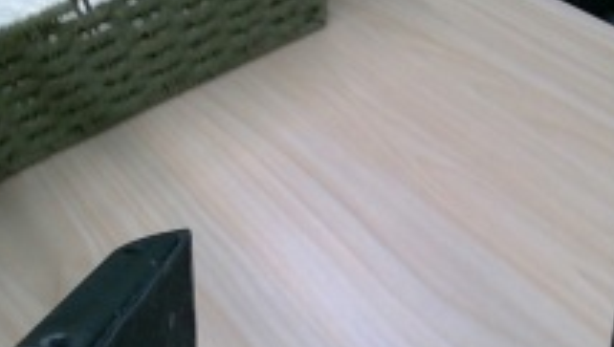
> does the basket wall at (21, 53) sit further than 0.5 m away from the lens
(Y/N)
N
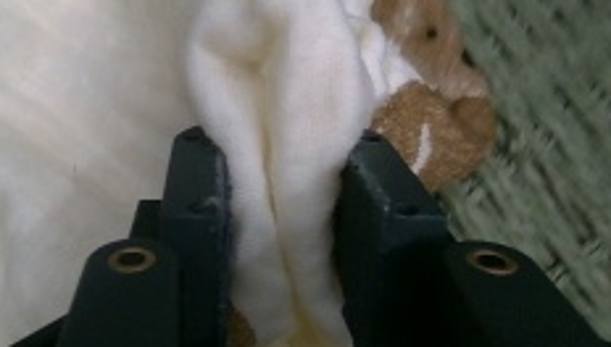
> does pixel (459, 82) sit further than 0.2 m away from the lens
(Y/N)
N
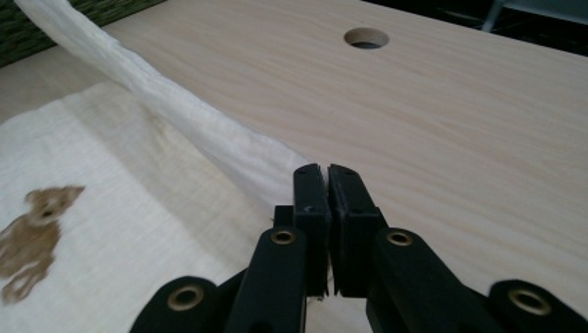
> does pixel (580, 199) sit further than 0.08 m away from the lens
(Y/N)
Y
